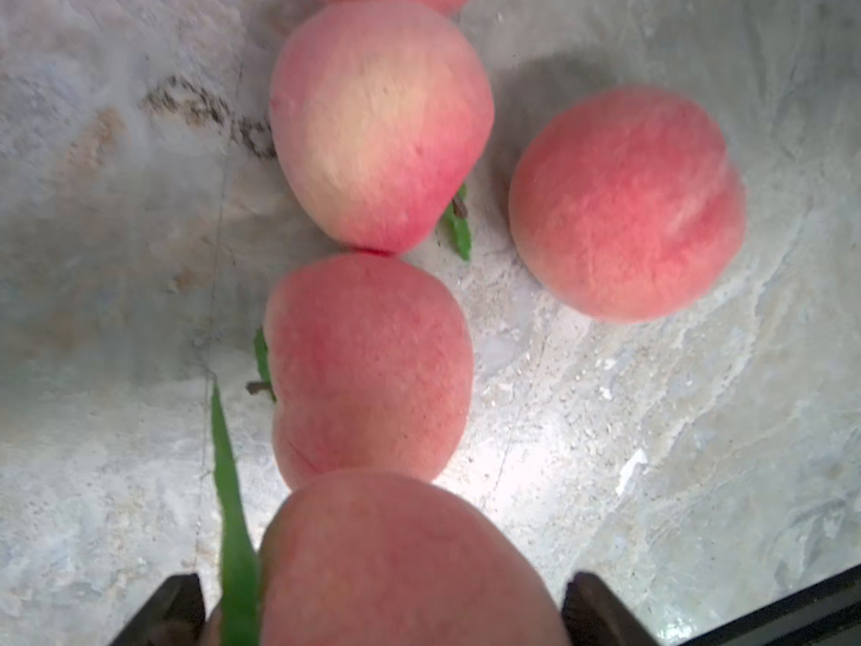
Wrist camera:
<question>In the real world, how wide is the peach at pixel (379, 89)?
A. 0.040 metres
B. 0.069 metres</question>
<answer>B. 0.069 metres</answer>
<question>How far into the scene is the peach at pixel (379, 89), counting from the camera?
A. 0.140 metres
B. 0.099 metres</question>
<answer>A. 0.140 metres</answer>
